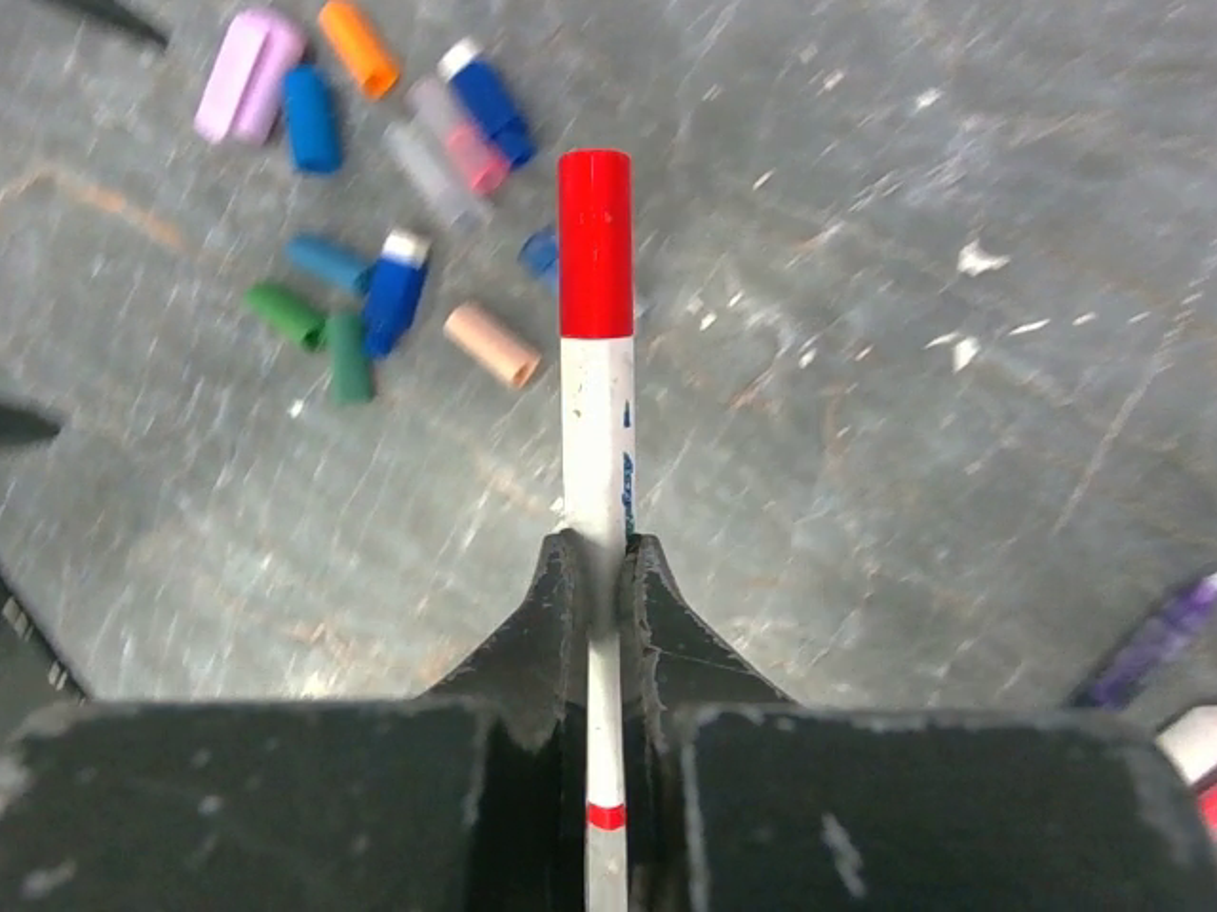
**Question:** As seen in the photo, which lies farther from the camera: the lilac cap near x=263, y=48 or the red cap near x=592, y=170?
**Answer:** The lilac cap

**Question:** What length does the red cap near x=592, y=170 have in m?
**Answer:** 0.030 m

**Question:** the red cap near x=592, y=170 how wide
Measure in m.
**Answer:** 0.012 m

